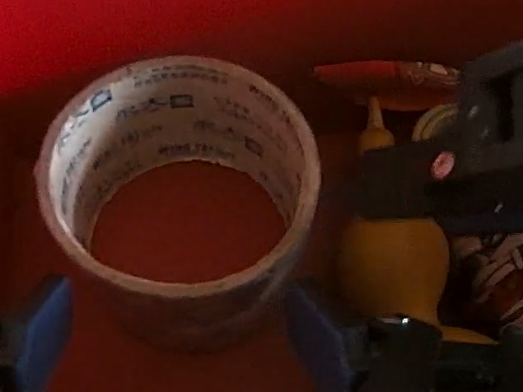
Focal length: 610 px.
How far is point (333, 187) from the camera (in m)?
0.218
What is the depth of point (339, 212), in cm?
21.3
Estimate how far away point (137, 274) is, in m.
0.217
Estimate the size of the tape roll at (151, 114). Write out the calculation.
Real size ≈ 8.6 cm
Edges: (96, 81), (277, 294)
Size in pixels = √((277 − 96)² + (294 − 81)²) = 280 px
